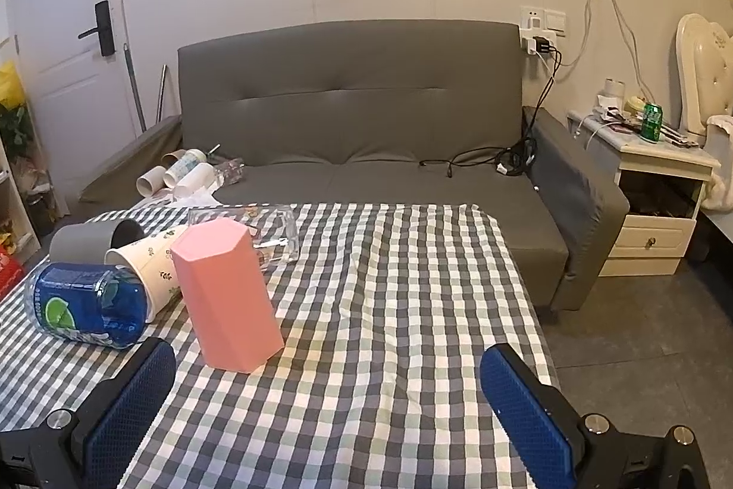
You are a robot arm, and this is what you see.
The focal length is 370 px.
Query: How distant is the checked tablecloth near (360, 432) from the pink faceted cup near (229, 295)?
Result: 117 millimetres
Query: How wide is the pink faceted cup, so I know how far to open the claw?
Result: 56 millimetres
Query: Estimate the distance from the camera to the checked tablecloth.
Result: 196 millimetres
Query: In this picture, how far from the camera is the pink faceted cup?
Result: 225 millimetres
